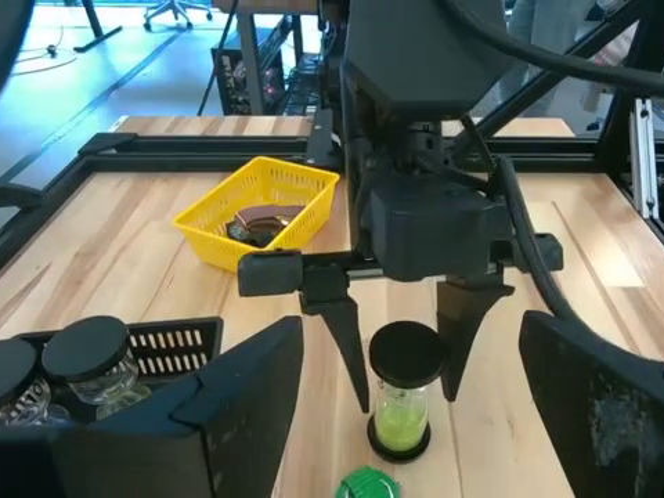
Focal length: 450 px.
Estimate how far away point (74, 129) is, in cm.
260.3
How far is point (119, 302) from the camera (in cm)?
43.0
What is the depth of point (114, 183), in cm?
59.6
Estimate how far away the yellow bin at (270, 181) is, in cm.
49.3
